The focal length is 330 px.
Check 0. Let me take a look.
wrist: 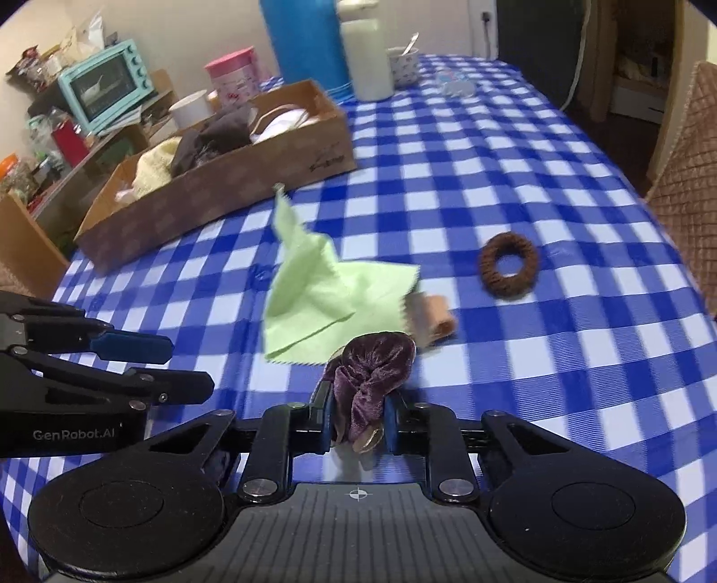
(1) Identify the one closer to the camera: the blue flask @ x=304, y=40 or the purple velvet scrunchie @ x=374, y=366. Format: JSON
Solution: {"result": "purple velvet scrunchie"}
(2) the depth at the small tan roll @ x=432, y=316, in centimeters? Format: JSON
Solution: {"result_cm": 19.6}
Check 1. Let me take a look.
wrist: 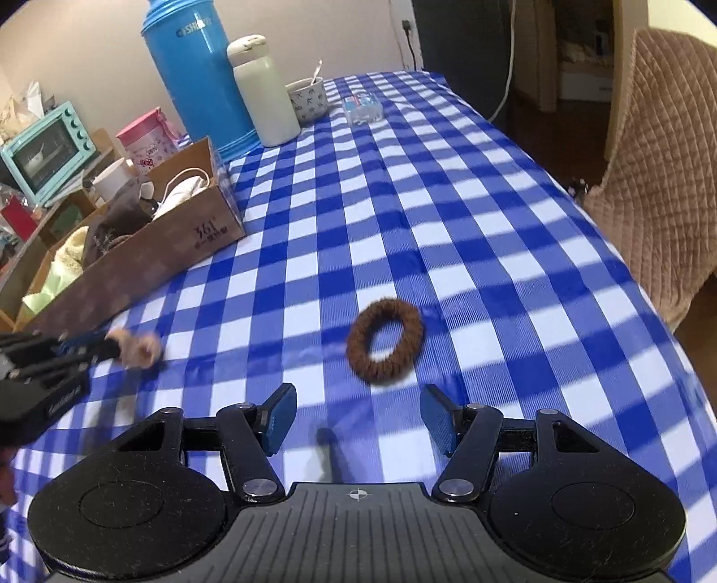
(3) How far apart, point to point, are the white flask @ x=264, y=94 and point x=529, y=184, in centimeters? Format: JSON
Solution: {"result_cm": 38.0}
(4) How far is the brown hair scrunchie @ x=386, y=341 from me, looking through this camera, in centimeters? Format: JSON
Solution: {"result_cm": 21.1}
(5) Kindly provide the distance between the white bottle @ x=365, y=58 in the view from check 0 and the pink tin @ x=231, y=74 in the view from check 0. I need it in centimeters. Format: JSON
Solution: {"result_cm": 24.0}
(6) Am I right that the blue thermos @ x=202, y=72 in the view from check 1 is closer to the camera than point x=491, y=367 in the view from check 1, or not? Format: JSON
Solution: {"result": false}
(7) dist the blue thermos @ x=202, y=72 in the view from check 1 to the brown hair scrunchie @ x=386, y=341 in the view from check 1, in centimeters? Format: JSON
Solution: {"result_cm": 48.1}
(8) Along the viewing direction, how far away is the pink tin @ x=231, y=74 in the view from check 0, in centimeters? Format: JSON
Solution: {"result_cm": 45.1}
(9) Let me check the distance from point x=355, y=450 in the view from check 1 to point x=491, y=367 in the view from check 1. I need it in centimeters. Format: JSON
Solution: {"result_cm": 9.2}
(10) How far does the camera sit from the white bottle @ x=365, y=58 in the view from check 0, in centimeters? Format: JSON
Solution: {"result_cm": 41.4}
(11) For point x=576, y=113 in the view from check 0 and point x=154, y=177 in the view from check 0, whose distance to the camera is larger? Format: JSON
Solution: {"result": "point x=576, y=113 in the view from check 0"}
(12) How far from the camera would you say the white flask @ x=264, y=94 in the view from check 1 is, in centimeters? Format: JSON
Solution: {"result_cm": 40.4}
